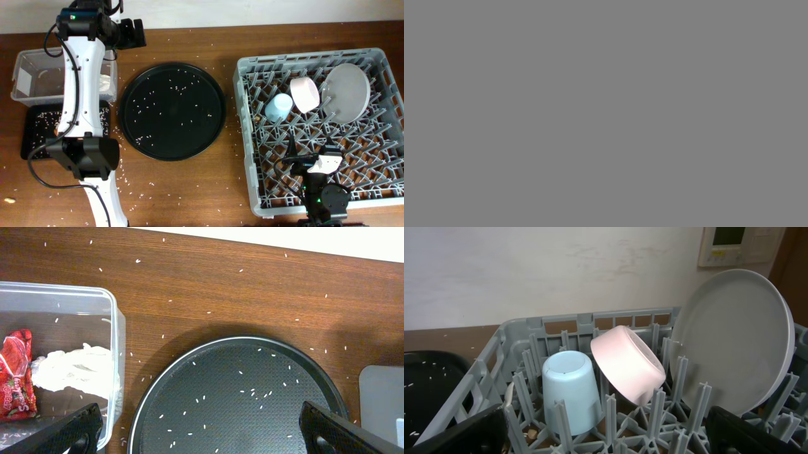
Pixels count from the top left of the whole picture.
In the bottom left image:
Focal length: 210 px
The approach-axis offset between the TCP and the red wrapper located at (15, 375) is 17.2 cm.
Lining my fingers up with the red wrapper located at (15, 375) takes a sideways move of 27.2 cm left.
